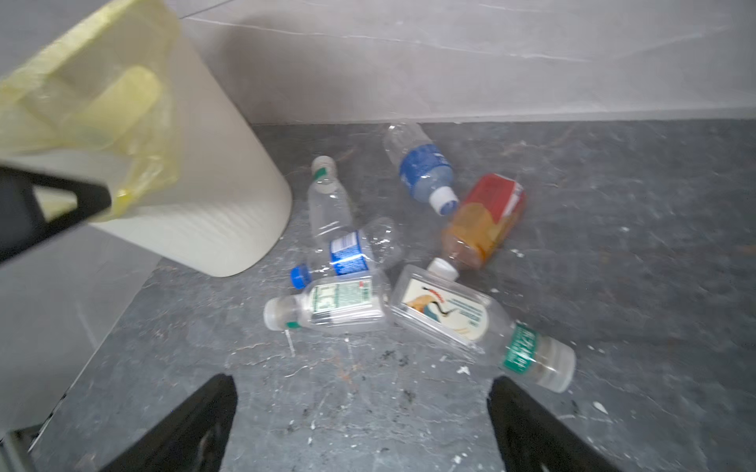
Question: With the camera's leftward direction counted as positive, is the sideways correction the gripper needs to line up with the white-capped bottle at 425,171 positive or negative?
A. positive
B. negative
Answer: B

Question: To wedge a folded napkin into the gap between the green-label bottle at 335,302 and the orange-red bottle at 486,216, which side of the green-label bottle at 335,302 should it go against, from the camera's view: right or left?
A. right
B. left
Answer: A

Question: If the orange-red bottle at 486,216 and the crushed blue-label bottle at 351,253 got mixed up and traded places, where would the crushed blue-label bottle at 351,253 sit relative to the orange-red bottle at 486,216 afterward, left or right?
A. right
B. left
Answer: A

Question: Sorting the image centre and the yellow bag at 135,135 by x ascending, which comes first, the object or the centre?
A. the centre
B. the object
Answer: B

